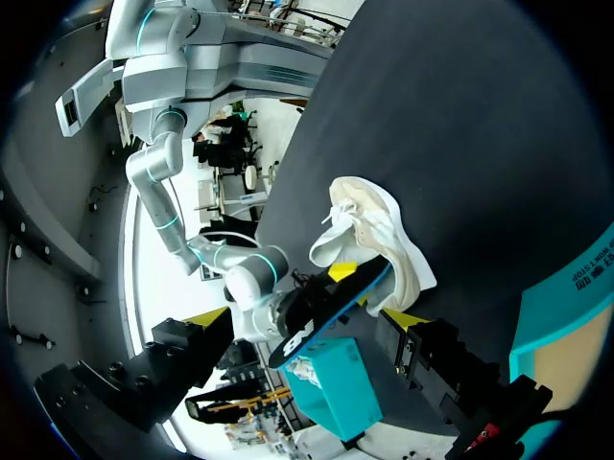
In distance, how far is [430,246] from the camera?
0.285m

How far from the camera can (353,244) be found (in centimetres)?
31.8

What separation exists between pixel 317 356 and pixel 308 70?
98.8 cm

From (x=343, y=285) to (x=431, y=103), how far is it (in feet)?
1.073

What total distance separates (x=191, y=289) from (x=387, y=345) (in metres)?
3.367

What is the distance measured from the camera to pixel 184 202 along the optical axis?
338.0cm

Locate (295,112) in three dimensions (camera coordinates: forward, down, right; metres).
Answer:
(2.115, -1.470, -0.111)

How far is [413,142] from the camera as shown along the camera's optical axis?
0.280 m

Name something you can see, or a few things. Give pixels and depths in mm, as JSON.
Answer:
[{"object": "shoe", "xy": [373, 230], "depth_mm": 290}]

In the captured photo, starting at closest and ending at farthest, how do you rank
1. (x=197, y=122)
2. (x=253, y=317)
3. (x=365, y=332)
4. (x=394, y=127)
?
(x=394, y=127) < (x=253, y=317) < (x=365, y=332) < (x=197, y=122)

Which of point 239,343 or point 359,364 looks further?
point 239,343

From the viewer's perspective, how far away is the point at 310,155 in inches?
22.12

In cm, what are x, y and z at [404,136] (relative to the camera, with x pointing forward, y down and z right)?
(29.2, -17.1, 17.2)

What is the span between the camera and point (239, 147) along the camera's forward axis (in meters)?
3.385

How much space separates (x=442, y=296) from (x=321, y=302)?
20.7cm

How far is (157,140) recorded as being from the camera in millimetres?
448

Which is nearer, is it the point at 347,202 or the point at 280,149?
the point at 347,202

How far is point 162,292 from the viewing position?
254.9 cm
